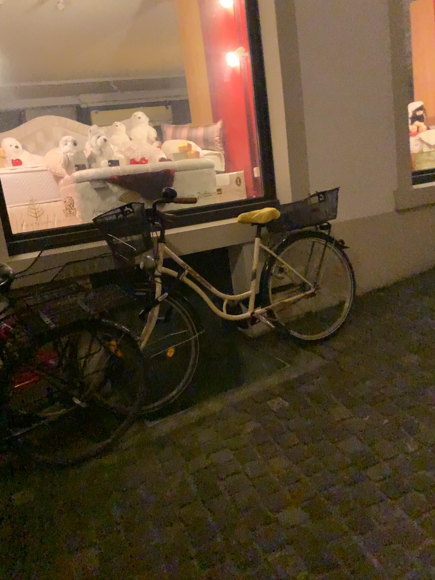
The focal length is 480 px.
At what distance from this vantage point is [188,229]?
117 inches

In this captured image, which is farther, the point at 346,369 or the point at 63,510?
the point at 346,369

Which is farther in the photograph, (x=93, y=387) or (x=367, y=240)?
(x=367, y=240)

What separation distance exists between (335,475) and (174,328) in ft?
4.73

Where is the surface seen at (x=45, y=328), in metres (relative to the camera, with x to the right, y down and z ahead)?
(-0.69, 0.18, 1.93)

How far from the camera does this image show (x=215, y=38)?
3686 millimetres

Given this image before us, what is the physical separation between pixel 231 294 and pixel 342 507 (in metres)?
1.67

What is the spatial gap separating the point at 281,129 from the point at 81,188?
1.37 m

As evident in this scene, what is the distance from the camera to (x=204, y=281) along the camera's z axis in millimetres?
3062

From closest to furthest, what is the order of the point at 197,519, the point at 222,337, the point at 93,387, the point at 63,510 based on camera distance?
the point at 197,519
the point at 63,510
the point at 93,387
the point at 222,337

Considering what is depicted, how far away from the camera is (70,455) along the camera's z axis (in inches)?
87.7

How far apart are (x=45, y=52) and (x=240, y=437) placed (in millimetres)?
2321

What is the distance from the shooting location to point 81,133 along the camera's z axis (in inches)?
113

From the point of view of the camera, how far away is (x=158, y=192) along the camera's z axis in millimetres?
3133

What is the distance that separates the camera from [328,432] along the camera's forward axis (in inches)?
85.2

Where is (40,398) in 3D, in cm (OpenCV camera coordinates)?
(-76, 50, 207)

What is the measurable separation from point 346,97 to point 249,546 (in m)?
2.94

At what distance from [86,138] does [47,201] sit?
45 cm

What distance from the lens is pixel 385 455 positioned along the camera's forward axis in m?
1.96

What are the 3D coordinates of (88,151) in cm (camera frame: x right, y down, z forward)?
(-78, -80, 291)

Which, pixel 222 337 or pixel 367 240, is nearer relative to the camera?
pixel 222 337

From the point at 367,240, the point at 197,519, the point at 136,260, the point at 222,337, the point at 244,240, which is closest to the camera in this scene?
the point at 197,519

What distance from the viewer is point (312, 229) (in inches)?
119
